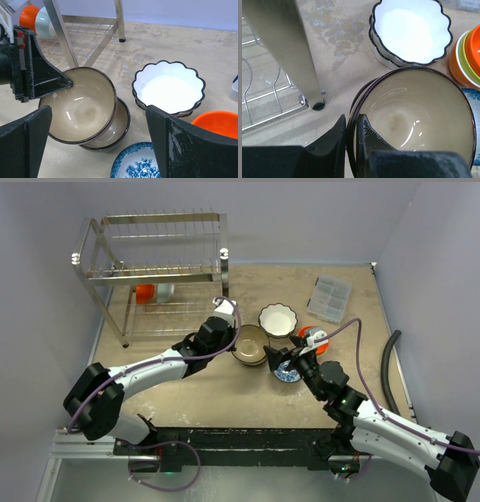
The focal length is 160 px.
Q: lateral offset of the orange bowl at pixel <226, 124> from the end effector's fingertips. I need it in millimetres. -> 208 millimetres to the right.
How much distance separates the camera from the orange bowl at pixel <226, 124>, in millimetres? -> 261 millimetres.
